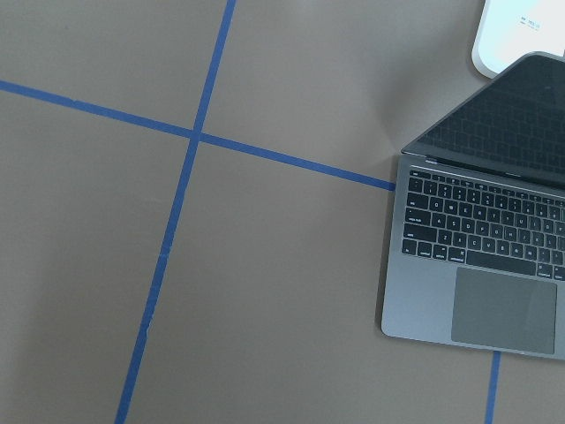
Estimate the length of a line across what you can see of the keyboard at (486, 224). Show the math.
Physical span ≈ 10.7 cm
Endpoints: (480, 266), (494, 182)
Span in pixels = √((494 − 480)² + (266 − 182)²) = 85 px
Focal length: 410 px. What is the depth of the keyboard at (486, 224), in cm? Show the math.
Depth = focal length × physical span ÷ span in pixels = 410 × 10.7 ÷ 85 = 51.6 cm
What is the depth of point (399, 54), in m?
0.52
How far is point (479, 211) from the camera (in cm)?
50.1
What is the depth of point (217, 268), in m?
0.45
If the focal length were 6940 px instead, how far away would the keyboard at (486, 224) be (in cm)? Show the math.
Depth = focal length × physical span ÷ span in pixels = 6940 × 10.7 ÷ 85 = 873.6 cm
